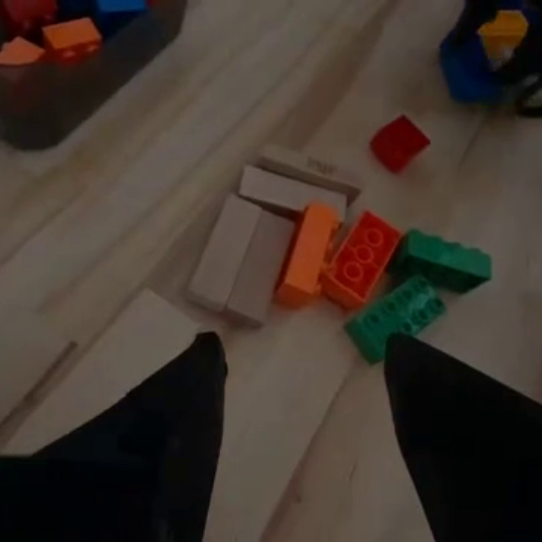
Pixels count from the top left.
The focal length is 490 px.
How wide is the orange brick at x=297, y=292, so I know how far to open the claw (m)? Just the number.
0.023
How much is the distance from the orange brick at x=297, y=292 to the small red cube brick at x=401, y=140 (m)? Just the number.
0.162
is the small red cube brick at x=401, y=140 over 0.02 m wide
Yes
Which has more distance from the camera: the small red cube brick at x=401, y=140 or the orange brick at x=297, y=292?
small red cube brick
